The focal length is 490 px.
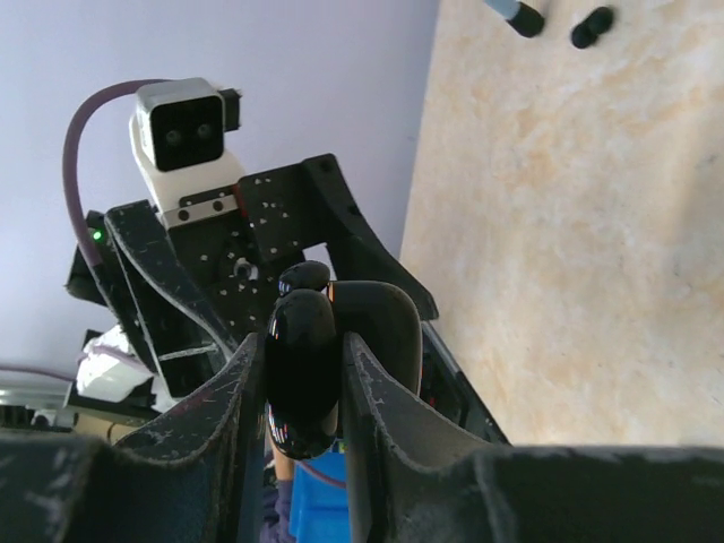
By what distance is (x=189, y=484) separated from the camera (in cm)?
4.9

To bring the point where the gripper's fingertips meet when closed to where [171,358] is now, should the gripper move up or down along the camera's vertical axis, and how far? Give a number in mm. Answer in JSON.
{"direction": "down", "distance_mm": 21}

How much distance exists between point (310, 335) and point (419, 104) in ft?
2.270

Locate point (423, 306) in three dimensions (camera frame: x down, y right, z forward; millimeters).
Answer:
(16, 29, 234)

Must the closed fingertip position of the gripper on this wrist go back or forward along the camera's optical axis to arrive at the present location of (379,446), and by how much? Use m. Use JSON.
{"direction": "back", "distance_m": 0.071}

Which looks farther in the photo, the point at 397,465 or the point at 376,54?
the point at 376,54

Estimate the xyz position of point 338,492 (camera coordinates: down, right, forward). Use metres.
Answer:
(0.371, -0.040, 0.815)

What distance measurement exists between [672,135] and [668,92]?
2.4cm

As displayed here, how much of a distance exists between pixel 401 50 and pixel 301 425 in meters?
0.704

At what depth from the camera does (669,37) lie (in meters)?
0.269

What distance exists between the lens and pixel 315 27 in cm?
70.6

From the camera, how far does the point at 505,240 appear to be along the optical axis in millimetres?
434

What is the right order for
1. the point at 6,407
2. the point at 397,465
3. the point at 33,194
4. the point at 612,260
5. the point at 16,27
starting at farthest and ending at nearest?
the point at 6,407, the point at 33,194, the point at 16,27, the point at 612,260, the point at 397,465

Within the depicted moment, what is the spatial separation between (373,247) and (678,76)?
0.177m

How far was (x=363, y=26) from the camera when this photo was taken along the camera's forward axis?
0.716 m

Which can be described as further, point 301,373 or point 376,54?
point 376,54

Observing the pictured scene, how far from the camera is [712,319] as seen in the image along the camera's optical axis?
230 mm

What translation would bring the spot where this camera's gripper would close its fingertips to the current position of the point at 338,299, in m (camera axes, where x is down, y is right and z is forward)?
(-0.013, 0.009, 0.005)

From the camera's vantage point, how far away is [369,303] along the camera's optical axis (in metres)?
0.154

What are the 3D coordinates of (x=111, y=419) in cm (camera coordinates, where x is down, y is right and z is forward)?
(17.3, -29.3, 54.6)

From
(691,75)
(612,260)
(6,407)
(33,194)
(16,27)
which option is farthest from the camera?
(6,407)

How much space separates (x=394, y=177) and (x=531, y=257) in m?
0.437

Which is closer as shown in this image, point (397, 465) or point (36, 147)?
point (397, 465)

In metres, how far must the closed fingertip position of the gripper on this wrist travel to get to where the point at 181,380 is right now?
0.116

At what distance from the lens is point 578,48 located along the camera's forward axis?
0.334 m

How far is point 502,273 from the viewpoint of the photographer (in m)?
0.435

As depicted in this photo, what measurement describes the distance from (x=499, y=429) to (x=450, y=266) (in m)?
0.200
